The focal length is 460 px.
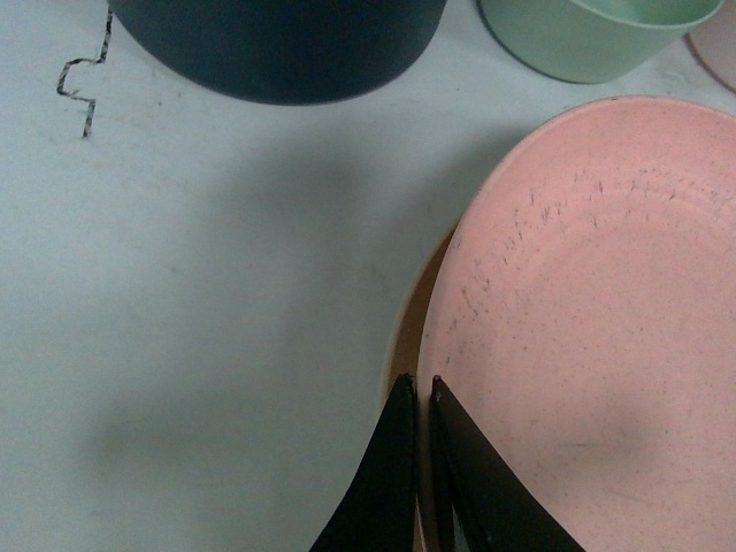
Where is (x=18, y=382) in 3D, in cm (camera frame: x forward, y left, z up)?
(13.9, 10.7, -3.0)

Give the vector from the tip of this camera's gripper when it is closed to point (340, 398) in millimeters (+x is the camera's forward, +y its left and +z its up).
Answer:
(53, 18, -18)

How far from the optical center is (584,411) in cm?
14.1

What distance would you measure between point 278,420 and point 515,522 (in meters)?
0.10

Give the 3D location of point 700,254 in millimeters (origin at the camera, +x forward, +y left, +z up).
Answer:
(173, -127, 11)

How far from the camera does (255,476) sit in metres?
0.14

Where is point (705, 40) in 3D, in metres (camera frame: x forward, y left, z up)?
(0.256, -0.189, 0.136)

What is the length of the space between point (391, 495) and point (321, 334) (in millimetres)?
98

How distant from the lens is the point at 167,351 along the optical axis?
150mm

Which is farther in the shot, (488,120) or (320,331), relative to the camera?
(488,120)

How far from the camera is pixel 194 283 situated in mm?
160

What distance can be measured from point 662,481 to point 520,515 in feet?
0.36

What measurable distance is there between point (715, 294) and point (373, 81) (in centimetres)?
16.0

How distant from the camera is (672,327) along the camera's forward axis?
0.525 feet

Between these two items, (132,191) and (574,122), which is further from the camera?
(132,191)

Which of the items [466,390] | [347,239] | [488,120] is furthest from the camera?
[488,120]

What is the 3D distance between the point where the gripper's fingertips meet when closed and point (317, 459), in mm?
62

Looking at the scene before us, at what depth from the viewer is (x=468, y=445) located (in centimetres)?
7.7

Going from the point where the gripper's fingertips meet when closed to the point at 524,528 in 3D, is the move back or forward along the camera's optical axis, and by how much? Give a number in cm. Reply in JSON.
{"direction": "back", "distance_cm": 4.0}

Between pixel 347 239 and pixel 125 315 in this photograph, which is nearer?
pixel 125 315

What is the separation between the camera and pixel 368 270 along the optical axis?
175 millimetres

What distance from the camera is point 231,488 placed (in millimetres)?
139

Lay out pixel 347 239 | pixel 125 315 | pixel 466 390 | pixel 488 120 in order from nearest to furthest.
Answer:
pixel 466 390 < pixel 125 315 < pixel 347 239 < pixel 488 120

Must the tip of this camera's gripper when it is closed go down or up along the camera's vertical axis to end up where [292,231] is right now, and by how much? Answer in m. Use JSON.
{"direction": "up", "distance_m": 0.041}

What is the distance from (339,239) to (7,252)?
4.46 inches

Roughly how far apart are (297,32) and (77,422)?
0.15 m

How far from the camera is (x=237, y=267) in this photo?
166 mm
